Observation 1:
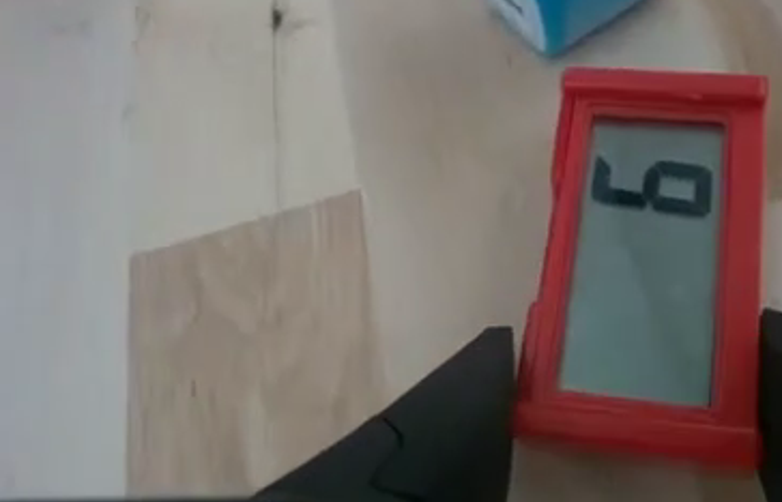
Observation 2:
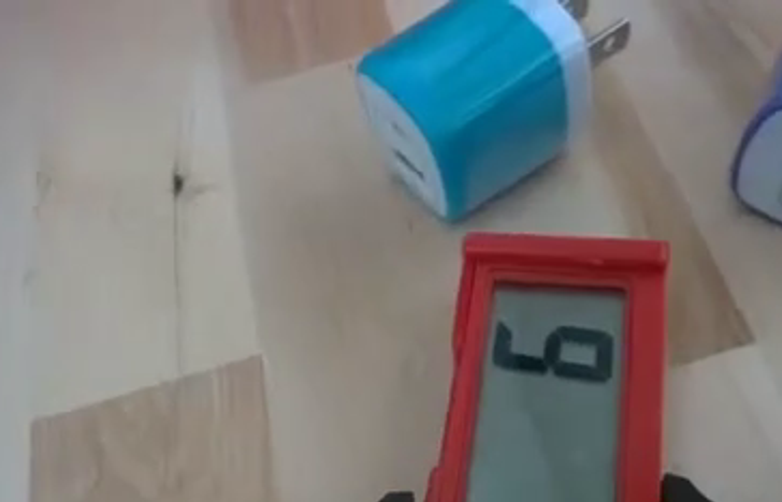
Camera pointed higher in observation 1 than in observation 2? no
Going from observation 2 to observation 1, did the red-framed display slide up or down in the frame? up
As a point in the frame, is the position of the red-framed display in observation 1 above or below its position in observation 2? above
